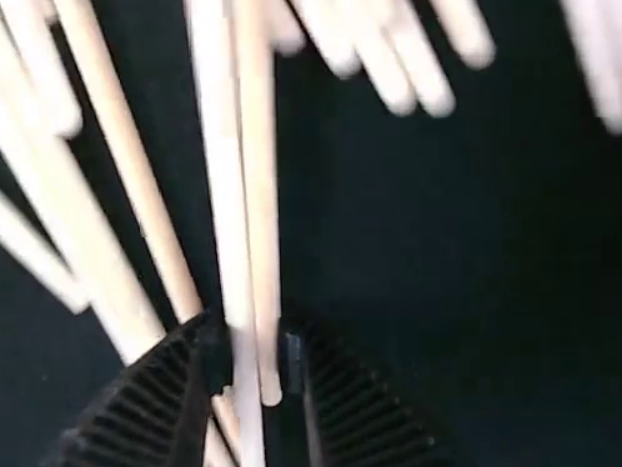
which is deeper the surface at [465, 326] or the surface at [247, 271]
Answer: I'd go with the surface at [465, 326].
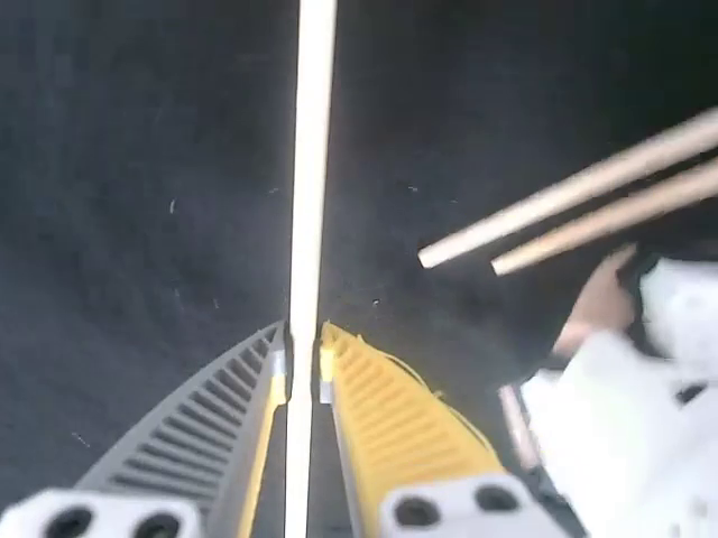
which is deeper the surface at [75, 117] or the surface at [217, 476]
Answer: I'd go with the surface at [75, 117].
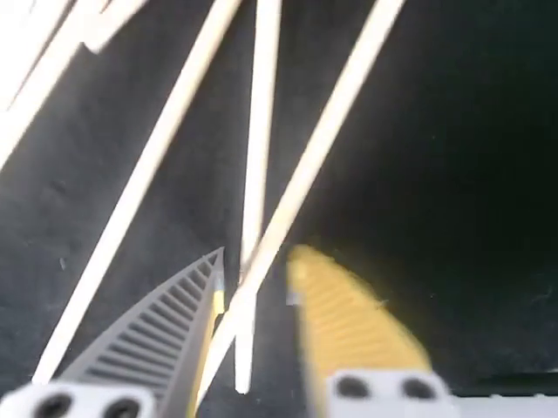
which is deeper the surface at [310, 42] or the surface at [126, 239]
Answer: I'd go with the surface at [126, 239].
